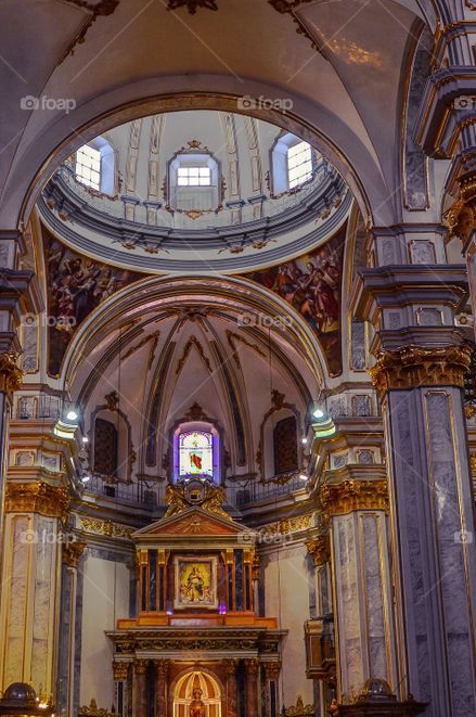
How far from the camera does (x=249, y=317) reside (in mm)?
28438

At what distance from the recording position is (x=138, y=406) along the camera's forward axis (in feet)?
103

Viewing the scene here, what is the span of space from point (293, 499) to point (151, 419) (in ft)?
15.2

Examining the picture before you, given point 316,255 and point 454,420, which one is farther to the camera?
point 316,255

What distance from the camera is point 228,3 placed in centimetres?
1571

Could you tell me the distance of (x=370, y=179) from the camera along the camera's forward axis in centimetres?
1674

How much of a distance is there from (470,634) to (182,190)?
58.7 ft

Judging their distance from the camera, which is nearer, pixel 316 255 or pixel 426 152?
pixel 426 152

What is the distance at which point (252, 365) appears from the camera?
31151 mm

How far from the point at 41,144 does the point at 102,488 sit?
50.0ft

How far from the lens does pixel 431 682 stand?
14.0 m

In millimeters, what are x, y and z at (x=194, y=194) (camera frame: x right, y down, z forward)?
(-1108, -4193, 29587)

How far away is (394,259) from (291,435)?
15080 millimetres

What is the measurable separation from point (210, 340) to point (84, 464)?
16.0ft

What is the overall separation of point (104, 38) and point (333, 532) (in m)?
11.4

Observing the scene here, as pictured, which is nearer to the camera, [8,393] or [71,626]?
[8,393]

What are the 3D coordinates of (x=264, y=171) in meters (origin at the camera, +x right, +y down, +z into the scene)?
(0.65, -4.64, 28.73)

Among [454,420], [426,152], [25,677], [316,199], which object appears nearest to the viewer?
[426,152]

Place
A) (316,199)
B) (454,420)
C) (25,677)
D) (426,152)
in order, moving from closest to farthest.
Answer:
(426,152), (454,420), (25,677), (316,199)

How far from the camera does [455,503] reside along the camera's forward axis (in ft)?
47.9

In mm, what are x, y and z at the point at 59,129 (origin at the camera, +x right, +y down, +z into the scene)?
(-2626, -3357, 16809)

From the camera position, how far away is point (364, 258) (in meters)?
22.6

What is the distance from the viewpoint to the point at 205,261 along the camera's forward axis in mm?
27446
